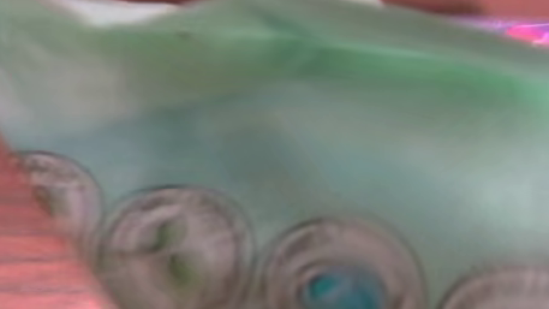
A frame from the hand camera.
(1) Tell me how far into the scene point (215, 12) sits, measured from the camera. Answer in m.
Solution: About 0.19 m.
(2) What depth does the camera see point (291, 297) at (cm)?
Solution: About 18 cm from the camera.
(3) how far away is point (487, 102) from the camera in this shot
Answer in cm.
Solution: Estimated at 24 cm.
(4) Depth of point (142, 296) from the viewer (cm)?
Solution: It's roughly 17 cm from the lens.
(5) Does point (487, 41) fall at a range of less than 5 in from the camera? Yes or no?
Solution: No
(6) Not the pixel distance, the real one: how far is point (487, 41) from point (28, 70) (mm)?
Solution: The distance is about 247 mm.
